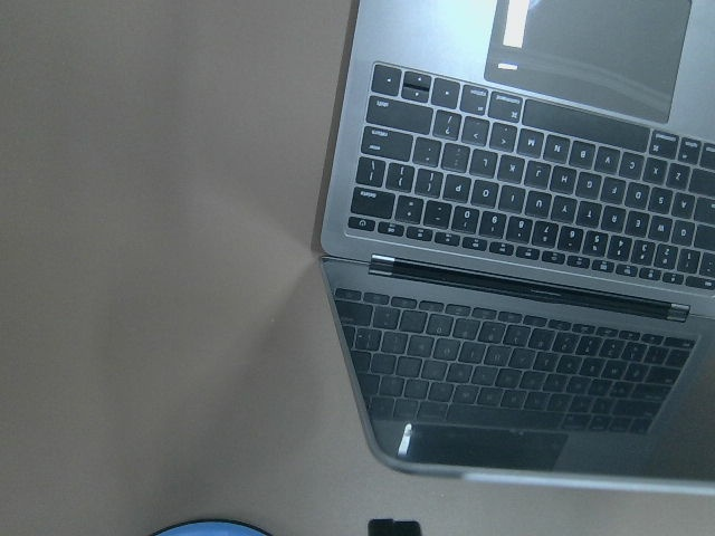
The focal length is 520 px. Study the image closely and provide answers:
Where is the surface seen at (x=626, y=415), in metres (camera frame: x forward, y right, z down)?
(0.193, 0.100, 0.054)

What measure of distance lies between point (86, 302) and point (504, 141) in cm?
27.8

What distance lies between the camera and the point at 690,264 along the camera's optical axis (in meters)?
0.370

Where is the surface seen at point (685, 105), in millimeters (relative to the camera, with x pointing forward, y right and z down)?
(356, 225, -114)

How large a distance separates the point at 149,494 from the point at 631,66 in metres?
0.422

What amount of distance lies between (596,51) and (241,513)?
0.383m

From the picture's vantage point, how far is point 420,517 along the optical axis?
1.198ft

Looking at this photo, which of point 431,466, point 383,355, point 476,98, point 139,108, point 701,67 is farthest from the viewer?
point 701,67

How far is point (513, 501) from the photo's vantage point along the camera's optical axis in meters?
0.376

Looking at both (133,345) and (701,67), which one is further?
(701,67)

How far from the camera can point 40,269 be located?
0.306m

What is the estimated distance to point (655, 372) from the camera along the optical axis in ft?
0.793

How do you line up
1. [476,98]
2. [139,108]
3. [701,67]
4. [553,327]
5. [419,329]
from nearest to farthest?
[419,329], [553,327], [139,108], [476,98], [701,67]

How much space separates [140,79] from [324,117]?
0.110 m

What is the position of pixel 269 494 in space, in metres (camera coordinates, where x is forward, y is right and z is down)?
(0.345, -0.058, 0.148)

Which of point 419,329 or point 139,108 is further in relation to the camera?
point 139,108

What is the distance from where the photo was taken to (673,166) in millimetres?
358

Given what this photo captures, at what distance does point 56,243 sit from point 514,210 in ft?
0.931

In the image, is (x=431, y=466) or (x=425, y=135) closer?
(x=431, y=466)

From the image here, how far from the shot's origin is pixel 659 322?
1.100ft

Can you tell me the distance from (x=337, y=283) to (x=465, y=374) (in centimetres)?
10.2

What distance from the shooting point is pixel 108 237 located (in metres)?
0.310

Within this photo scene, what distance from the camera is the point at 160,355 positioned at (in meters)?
0.323
